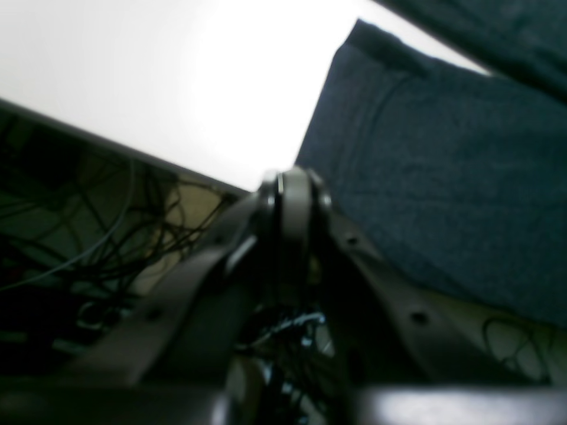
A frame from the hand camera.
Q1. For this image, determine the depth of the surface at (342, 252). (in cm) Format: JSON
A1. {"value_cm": 8.1}

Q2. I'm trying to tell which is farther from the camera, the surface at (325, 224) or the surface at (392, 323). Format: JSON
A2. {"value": "surface at (325, 224)"}

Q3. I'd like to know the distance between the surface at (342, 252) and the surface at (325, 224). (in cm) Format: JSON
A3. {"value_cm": 1.3}

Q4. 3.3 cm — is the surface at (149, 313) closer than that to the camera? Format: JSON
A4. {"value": false}

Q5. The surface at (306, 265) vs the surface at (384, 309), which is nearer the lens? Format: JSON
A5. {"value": "surface at (384, 309)"}

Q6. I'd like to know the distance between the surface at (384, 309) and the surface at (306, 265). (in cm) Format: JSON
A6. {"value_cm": 4.1}

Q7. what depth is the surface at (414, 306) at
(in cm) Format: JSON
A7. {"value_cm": 6.3}

